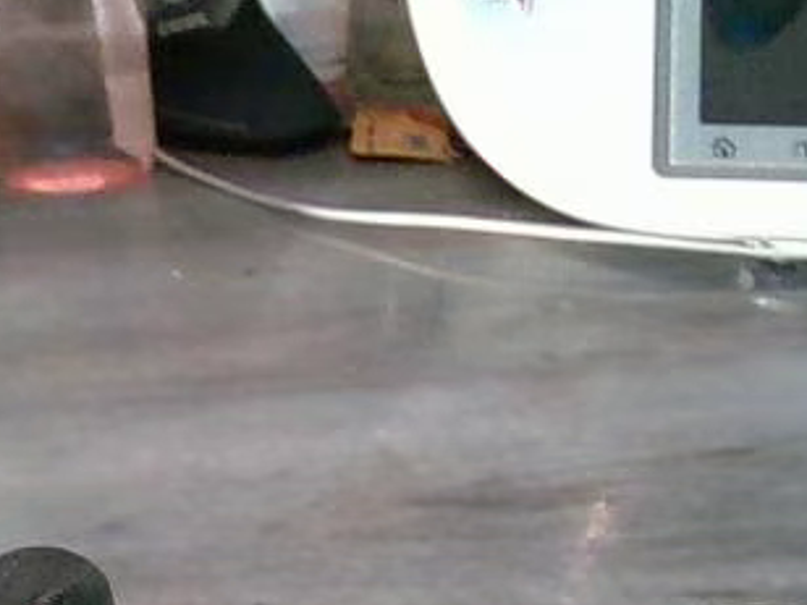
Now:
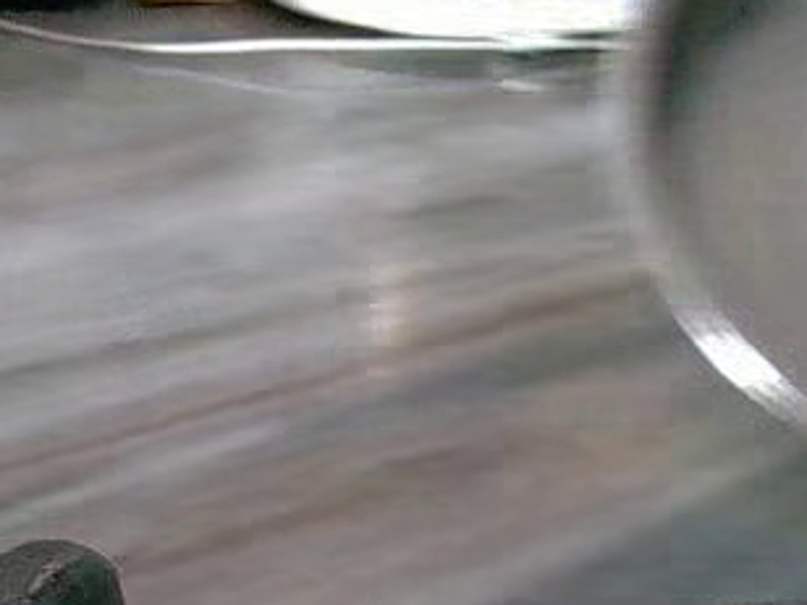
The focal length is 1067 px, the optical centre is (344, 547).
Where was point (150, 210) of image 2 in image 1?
[109, 441]
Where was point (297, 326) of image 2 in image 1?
out of view
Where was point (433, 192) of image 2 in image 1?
[490, 476]
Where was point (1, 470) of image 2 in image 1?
out of view
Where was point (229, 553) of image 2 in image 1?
out of view
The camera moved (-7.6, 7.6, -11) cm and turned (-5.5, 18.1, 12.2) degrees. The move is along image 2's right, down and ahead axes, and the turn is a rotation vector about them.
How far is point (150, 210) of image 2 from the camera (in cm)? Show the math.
Same point in image 1: (109, 441)
Lens distortion: small
Without the rotation = (109, 441) rotated by (5.5, -18.1, -12.2) degrees = (-322, 414)
Parallax in x = -322 − 150 = -472 px
Pixels from centre = -322 − 344 = -666 px
Depth = (focal length × move right − pixels from centre × move ahead) ÷ parallax = (1067 × (-7.6) − (-666) × (-11)) ÷ (-472) = (-8109.2 − 7326) ÷ (-472) = -15435.2 ÷ (-472) = 32.7 cm
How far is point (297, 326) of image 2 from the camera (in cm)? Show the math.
Same point in image 1: out of view, so can't triangulate
Depth by eye ≈ 26.6 cm
